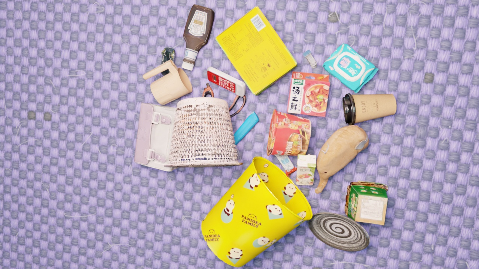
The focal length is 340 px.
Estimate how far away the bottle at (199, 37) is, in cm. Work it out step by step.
Edges: (204, 7), (186, 69)
Actual size across the line of sight ≈ 20.3 cm
Size in pixels = √((204 - 186)² + (69 - 7)²) = 65 px
Depth = focal length × actual size / size in pixels = 340 × 20.3 / 65 = 106.2 cm
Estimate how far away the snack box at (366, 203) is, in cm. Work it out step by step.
Edges: (366, 181), (366, 223)
Actual size across the line of sight ≈ 11.9 cm
Size in pixels = 223 - 181 = 42 px
Depth = focal length × actual size / size in pixels = 340 × 11.9 / 42 = 96.3 cm
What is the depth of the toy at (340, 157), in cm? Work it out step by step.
Edges: (315, 190), (368, 137)
Actual size across the line of sight ≈ 21.5 cm
Size in pixels = √((368 - 315)² + (190 - 137)²) = 75 px
Depth = focal length × actual size / size in pixels = 340 × 21.5 / 75 = 97.5 cm
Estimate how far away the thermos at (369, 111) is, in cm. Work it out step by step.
Edges: (343, 110), (396, 102)
Actual size across the line of sight ≈ 15.2 cm
Size in pixels = √((396 - 343)² + (110 - 102)²) = 54 px
Depth = focal length × actual size / size in pixels = 340 × 15.2 / 54 = 95.7 cm
